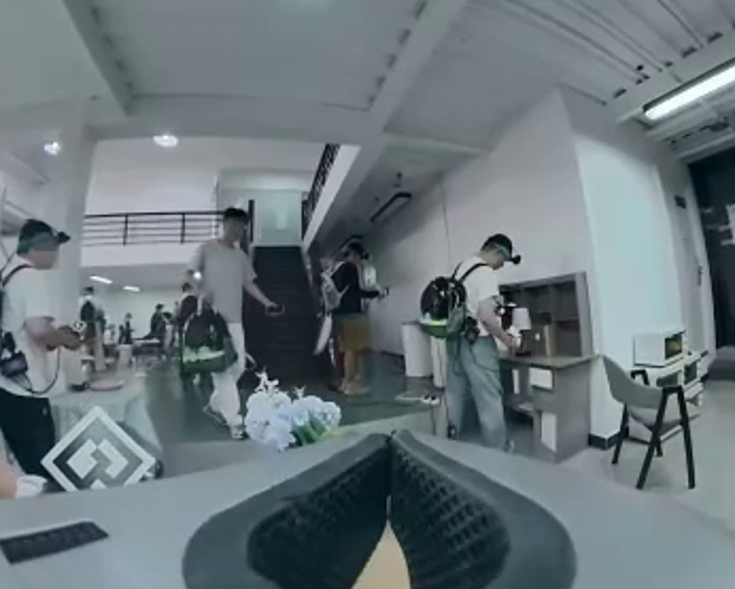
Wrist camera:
The distance between the lens and the spot at pixel (304, 39) is 1.89 metres.
Along the camera's viewing axis, the spot at pixel (313, 90) is 2.48 metres out.
In this image, the depth of the spot at pixel (306, 62) is roughly 2.13 metres.
Compared with the spot at pixel (355, 5), the spot at pixel (593, 398) is farther from the lens by 0.58 metres.
